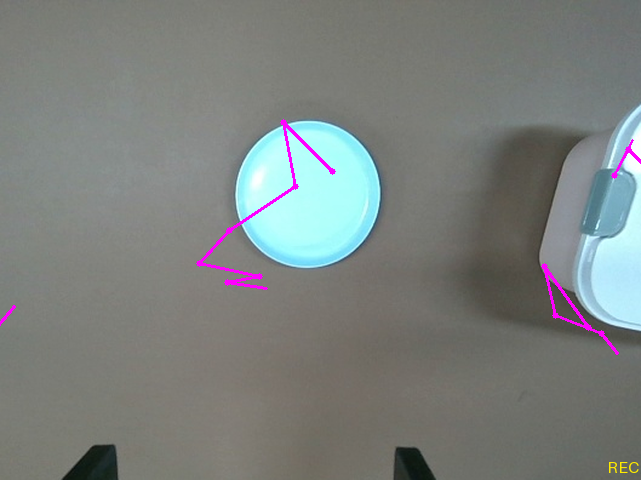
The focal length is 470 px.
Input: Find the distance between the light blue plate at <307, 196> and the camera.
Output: I'd estimate 61.4 centimeters.
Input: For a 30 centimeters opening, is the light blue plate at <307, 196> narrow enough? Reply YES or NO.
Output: YES.
